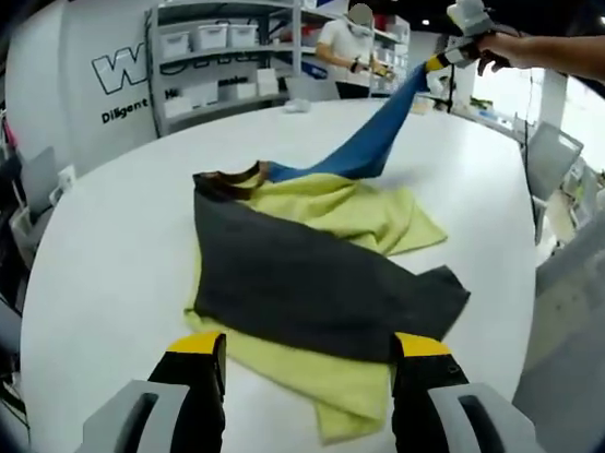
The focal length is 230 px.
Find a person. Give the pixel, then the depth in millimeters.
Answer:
(350, 48), 1274 millimeters

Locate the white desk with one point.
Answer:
(101, 266)

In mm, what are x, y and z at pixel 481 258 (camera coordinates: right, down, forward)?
(237, 41, 240)

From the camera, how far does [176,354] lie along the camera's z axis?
3.08 inches

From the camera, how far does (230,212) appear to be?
10.98 inches

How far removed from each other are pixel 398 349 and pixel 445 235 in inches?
9.68

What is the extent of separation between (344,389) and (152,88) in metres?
2.718

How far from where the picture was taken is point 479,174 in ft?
1.534

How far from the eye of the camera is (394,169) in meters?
0.450

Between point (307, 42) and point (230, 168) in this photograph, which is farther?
point (307, 42)

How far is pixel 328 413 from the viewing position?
0.409 ft

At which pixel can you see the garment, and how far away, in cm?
[319, 283], 21.1 cm

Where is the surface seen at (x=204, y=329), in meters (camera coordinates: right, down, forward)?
(-0.089, 0.091, 0.181)

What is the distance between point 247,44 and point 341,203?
2.277 m

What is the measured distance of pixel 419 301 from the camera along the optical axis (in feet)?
0.635

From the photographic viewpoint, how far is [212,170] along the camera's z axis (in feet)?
1.498

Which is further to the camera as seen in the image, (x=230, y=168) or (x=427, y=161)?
(x=427, y=161)

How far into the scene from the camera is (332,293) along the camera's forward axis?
0.204 meters

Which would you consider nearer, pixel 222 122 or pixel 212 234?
pixel 212 234

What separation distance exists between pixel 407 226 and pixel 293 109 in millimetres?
874
